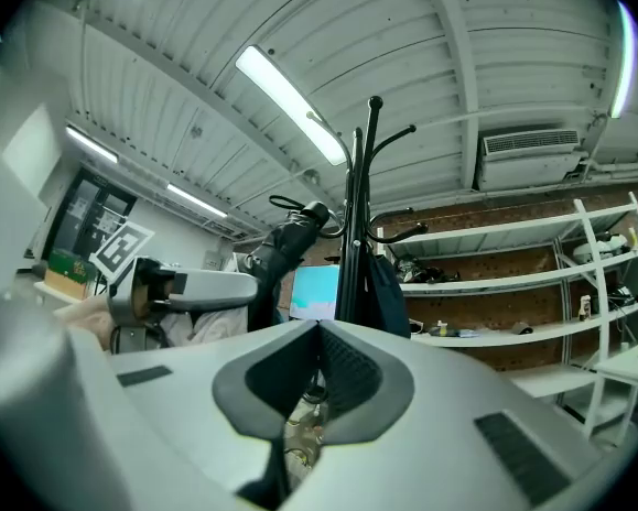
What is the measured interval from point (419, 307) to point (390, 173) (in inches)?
66.66

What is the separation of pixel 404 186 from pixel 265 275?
2.506 meters

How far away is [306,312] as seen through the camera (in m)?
2.038

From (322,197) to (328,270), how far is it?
3.780 ft

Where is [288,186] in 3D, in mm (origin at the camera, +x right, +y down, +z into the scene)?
(-497, -1092, 2486)

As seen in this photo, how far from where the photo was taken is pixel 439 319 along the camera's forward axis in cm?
150.3

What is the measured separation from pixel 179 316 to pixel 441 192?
2.807m

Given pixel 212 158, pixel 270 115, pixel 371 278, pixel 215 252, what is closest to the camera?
pixel 371 278

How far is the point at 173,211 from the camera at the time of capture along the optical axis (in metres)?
3.301

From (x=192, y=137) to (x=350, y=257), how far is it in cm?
265.2

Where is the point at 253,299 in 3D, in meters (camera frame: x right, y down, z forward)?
(-0.056, 0.038, 0.137)

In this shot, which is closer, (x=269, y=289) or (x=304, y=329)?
(x=304, y=329)

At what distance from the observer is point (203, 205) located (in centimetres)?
261.5

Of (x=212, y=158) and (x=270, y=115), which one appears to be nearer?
(x=270, y=115)

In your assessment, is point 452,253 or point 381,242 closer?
point 381,242

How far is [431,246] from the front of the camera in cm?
141.0

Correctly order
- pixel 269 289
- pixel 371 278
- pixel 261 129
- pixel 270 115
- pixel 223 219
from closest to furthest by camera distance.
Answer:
1. pixel 269 289
2. pixel 371 278
3. pixel 270 115
4. pixel 261 129
5. pixel 223 219

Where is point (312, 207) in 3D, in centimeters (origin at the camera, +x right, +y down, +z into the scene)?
(-1.0, -7.1, 23.8)

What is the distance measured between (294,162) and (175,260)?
13.366 feet

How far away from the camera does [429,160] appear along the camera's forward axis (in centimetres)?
157.1

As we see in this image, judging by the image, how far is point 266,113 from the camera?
1325 mm

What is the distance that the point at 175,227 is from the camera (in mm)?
3582

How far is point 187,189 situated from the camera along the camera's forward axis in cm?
252.6
